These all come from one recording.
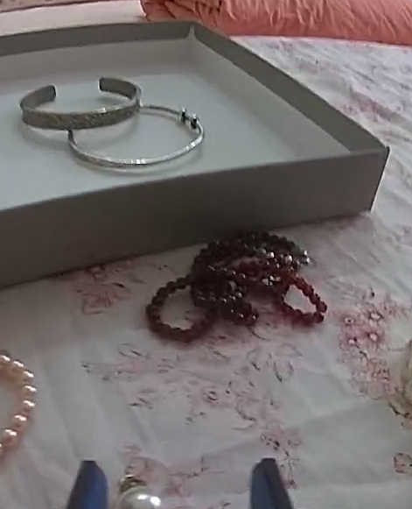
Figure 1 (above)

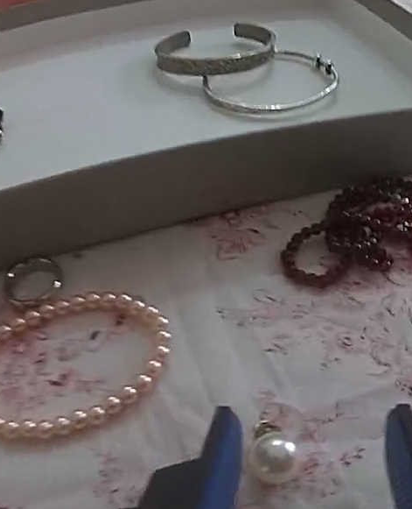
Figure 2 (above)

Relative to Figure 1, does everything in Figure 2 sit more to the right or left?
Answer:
right
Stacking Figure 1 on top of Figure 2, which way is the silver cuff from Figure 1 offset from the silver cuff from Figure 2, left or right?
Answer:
left
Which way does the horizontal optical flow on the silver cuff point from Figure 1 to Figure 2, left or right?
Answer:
right
